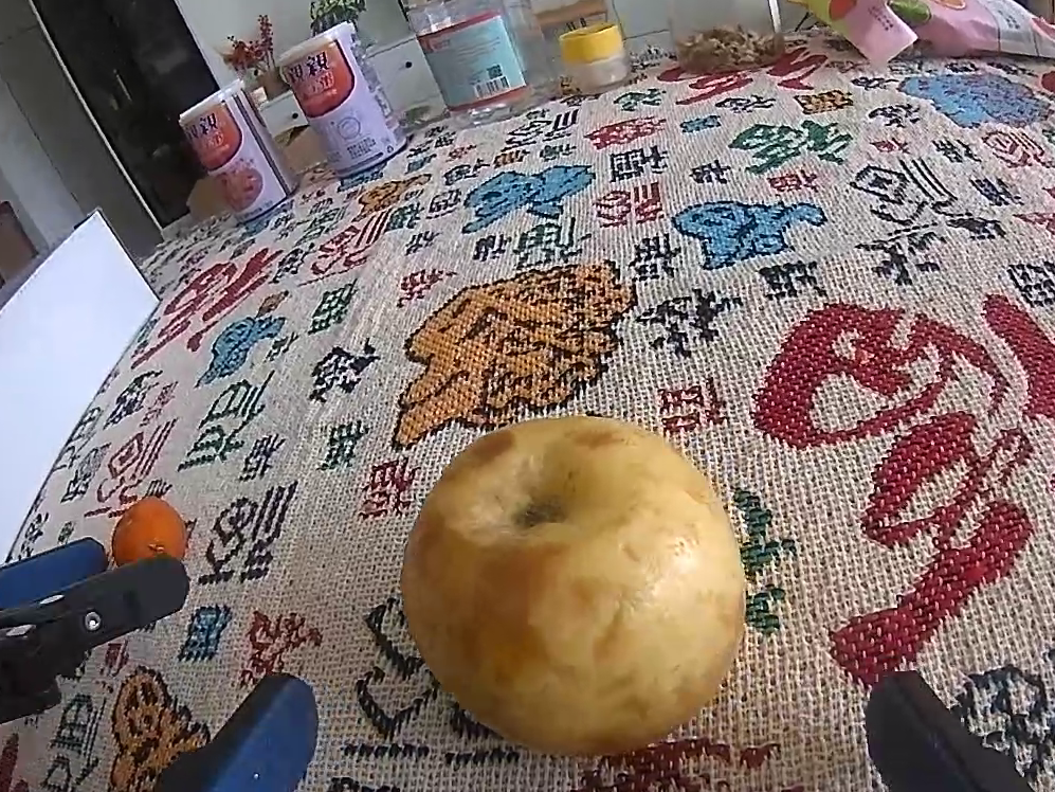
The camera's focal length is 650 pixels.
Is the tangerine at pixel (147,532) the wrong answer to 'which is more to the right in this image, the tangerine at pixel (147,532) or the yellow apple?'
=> yes
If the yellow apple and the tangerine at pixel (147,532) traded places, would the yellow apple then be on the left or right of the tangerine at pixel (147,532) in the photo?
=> left
